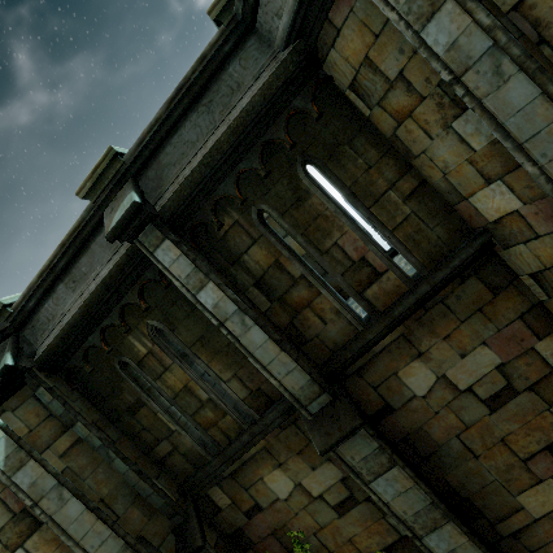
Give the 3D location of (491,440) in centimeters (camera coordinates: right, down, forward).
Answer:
(325, 253, 634)

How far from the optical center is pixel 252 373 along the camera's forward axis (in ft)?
22.8

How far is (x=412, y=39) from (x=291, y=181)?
7.85 feet

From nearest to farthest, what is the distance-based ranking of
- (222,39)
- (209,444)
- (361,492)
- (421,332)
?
(222,39) → (421,332) → (361,492) → (209,444)

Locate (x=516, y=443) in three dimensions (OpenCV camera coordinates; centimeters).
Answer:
(357, 253, 627)

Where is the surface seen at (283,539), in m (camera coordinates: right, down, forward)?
(0.11, 4.81, 7.21)

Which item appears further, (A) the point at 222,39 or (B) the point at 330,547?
(B) the point at 330,547

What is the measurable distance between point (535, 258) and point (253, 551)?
678 cm

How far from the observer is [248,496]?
23.8 ft

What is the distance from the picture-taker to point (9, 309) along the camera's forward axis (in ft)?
23.2

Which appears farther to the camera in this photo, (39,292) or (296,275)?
(39,292)

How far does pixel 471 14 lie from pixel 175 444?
24.2 ft

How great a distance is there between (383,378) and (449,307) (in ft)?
4.83

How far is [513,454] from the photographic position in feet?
20.7

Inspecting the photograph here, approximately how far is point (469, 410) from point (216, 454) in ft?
14.1

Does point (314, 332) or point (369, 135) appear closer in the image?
point (369, 135)

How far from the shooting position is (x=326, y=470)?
6.92 meters

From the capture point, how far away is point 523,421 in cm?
623

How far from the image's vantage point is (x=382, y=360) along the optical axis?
6543 mm

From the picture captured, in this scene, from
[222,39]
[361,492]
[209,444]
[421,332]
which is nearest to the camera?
[222,39]

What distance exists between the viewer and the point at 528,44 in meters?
4.15

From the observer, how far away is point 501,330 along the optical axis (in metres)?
6.17

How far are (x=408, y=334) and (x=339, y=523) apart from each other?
11.7 feet
